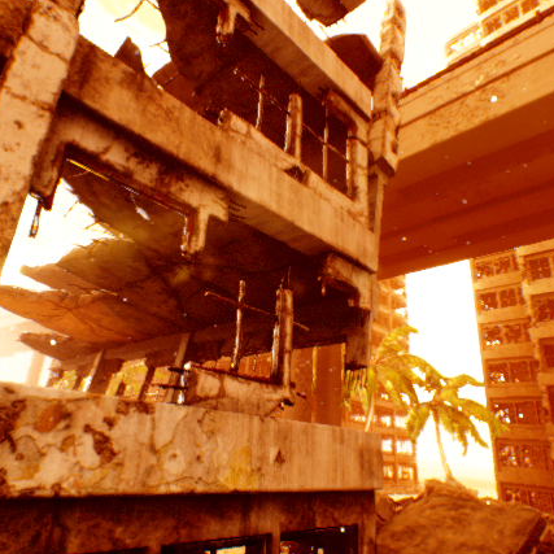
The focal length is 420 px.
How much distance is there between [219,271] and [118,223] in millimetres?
1862

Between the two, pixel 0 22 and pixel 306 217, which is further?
pixel 306 217

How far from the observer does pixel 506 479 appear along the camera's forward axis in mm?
31164

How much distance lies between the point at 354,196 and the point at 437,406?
20138 mm

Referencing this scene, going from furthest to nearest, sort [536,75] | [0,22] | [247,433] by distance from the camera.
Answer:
1. [536,75]
2. [247,433]
3. [0,22]

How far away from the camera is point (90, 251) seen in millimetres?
7698

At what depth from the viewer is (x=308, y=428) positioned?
4.62 metres

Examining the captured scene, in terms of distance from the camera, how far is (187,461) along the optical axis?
3.47m

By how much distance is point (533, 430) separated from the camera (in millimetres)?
30974

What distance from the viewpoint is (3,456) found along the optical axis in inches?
100

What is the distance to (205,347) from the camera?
978 centimetres

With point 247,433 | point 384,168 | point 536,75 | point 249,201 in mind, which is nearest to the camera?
point 247,433

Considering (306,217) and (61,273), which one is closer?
(306,217)

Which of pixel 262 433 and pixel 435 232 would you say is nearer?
pixel 262 433

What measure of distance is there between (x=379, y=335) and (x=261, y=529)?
51.6m

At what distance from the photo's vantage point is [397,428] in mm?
51883

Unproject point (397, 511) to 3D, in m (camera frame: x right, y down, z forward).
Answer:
(2.56, 5.02, 9.00)

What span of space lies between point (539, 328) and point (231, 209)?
2955cm

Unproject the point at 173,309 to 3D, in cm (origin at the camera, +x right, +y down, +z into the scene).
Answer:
(-233, 73, 917)

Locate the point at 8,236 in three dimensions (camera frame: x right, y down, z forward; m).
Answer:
(-1.85, -0.28, 2.77)

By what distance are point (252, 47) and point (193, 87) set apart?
1379 mm

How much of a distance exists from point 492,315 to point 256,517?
119 feet

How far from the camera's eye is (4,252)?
2731mm
